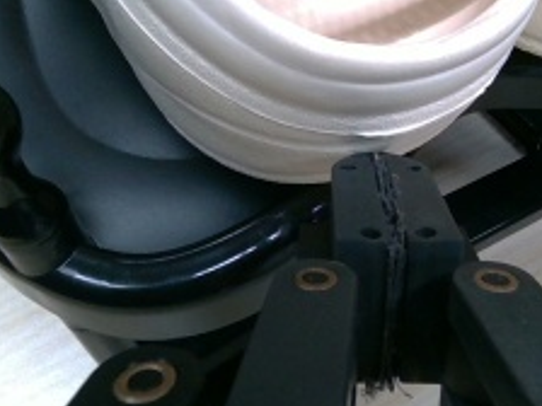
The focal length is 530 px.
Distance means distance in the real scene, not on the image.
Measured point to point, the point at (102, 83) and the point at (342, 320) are 10.5 cm apart.
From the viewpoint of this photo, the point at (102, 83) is 14.2 cm away.
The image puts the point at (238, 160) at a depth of 12.4 cm.
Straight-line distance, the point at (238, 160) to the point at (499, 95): 8.9 cm.
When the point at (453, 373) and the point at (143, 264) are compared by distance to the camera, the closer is the point at (453, 373).
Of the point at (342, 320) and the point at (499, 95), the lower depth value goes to the point at (342, 320).
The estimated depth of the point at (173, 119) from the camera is 12.8 cm.
